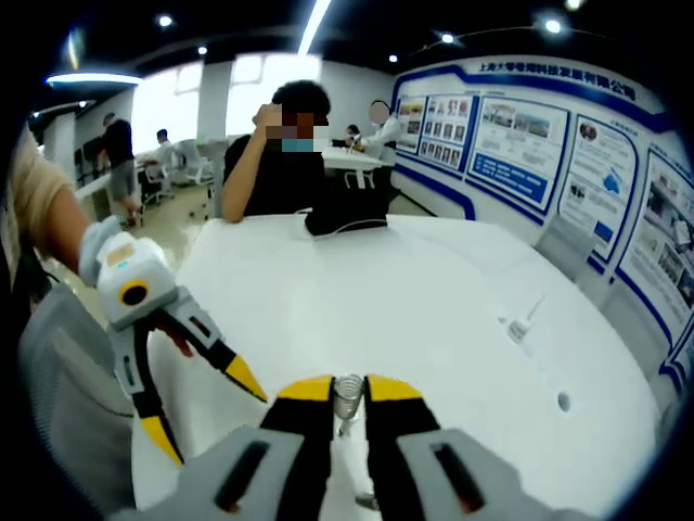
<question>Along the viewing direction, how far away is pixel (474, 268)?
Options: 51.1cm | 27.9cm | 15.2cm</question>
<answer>51.1cm</answer>
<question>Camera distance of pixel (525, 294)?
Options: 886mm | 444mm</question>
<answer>444mm</answer>
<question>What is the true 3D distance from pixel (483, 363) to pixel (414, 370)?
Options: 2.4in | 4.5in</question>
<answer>4.5in</answer>
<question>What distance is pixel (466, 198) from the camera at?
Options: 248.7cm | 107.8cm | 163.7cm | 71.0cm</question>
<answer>248.7cm</answer>
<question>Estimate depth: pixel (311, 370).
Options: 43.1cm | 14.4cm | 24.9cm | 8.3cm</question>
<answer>24.9cm</answer>
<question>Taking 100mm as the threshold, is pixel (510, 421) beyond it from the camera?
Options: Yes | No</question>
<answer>Yes</answer>
